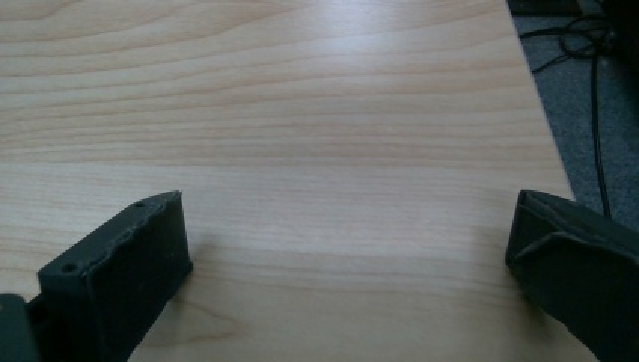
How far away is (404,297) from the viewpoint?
0.343 ft

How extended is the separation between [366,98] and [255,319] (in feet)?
0.31

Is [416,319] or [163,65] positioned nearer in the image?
[416,319]

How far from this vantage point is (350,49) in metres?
0.15

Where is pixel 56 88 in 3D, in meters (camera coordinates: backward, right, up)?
(-0.142, -0.115, 0.040)

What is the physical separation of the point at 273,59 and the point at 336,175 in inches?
2.48

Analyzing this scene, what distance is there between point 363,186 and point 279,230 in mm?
34

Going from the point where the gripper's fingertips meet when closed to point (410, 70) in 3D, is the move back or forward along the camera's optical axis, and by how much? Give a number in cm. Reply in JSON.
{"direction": "forward", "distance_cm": 2.9}

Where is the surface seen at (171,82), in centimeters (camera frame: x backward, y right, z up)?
(-14.2, -6.4, 4.3)

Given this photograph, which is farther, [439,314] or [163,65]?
[163,65]

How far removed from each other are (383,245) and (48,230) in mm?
120

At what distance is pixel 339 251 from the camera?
0.11 m

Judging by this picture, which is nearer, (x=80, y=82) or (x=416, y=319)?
(x=416, y=319)

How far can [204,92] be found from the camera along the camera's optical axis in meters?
0.14

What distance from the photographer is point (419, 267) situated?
0.354 feet

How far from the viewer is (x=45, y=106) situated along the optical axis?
0.14 metres

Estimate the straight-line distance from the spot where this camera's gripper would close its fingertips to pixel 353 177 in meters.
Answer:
0.01

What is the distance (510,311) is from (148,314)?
102 mm

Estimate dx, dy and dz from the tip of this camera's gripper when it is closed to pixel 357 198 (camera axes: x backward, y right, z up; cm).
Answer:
(-0.6, 0.5, 0.0)

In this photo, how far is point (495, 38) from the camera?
148 millimetres

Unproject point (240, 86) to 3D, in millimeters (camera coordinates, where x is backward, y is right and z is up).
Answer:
(-140, -34, 40)

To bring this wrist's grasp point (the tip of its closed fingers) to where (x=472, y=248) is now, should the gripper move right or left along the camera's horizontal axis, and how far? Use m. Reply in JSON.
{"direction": "right", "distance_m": 0.042}

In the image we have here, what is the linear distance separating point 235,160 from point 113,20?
0.10 m

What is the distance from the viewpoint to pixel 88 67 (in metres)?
0.15

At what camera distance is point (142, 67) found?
14.6 centimetres
